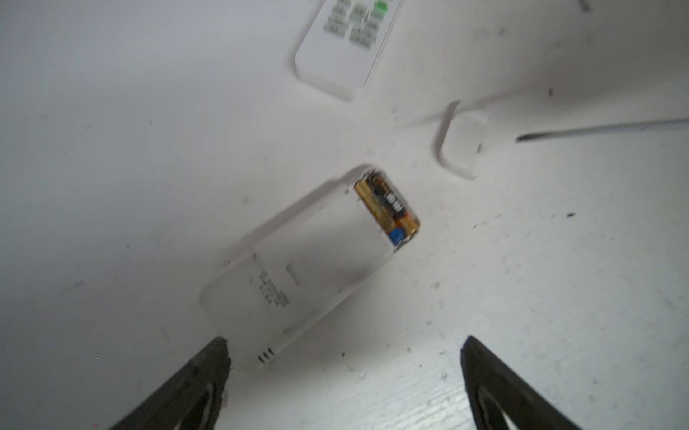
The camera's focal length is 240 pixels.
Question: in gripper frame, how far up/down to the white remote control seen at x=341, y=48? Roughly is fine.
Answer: up: 11 cm

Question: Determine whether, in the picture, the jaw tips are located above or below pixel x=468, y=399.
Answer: above

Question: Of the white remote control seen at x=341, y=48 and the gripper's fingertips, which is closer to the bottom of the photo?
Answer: the gripper's fingertips

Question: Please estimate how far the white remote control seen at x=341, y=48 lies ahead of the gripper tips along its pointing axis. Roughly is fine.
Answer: 15 cm

